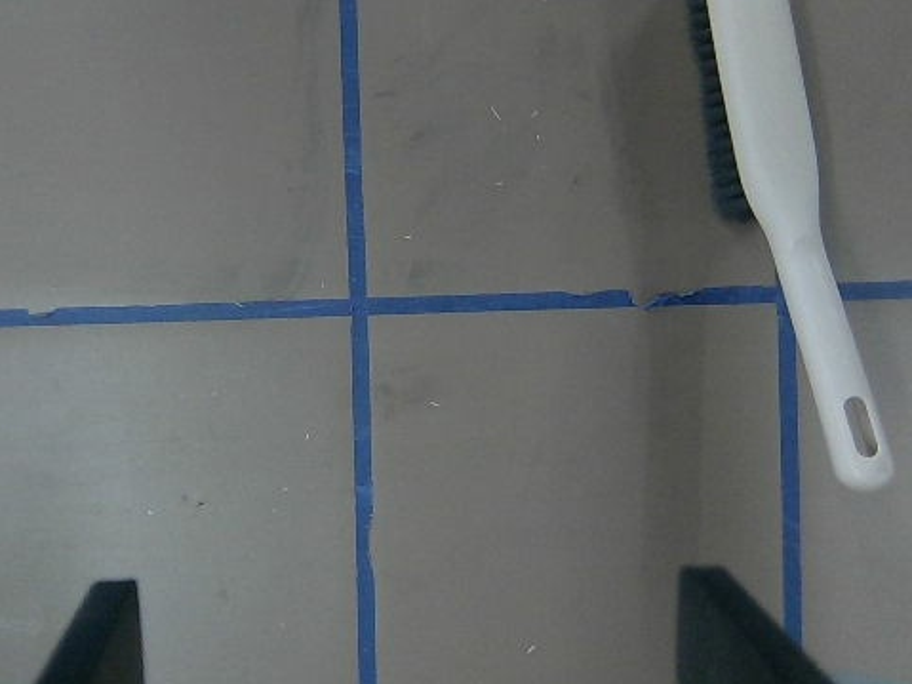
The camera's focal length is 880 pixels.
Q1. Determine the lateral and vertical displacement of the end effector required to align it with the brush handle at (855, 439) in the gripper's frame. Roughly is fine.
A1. 22 centimetres to the right, 4 centimetres down

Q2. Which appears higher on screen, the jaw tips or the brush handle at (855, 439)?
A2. the brush handle at (855, 439)

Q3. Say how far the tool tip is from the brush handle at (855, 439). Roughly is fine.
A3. around 33 centimetres

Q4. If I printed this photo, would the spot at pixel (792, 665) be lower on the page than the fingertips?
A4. yes

